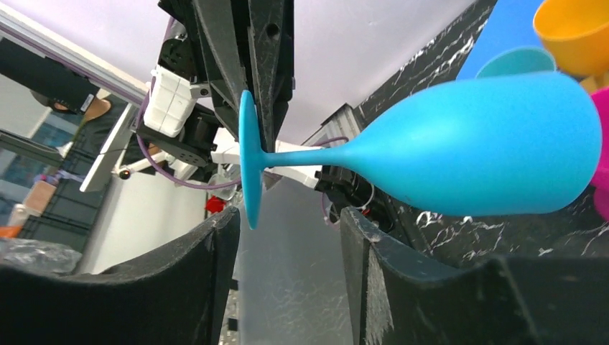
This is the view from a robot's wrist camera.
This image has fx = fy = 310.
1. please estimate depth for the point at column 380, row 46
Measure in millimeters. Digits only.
731
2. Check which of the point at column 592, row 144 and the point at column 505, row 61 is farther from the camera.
point at column 505, row 61
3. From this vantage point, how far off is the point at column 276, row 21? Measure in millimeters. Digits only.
184
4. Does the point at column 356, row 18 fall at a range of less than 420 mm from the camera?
No
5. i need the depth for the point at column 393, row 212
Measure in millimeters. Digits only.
591
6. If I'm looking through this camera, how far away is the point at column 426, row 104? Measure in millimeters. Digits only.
154
